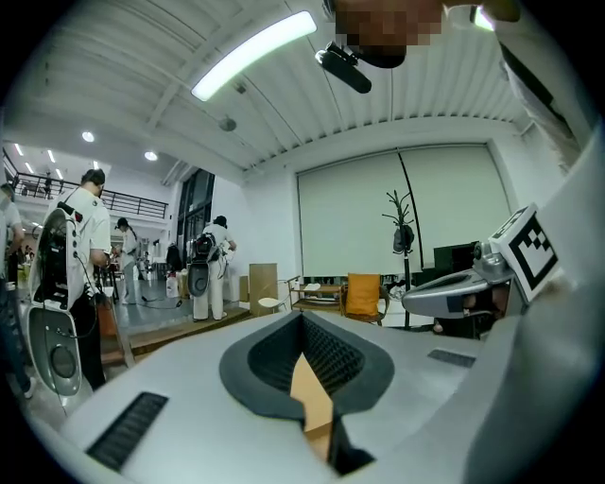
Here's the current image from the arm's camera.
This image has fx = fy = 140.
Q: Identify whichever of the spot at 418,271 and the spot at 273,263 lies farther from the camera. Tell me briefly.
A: I think the spot at 273,263.
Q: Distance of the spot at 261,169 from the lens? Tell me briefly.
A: Around 2.50 m.
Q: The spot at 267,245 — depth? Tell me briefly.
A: The camera is 2.42 m from the spot at 267,245.
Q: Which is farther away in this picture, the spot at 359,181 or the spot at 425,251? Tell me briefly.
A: The spot at 359,181.
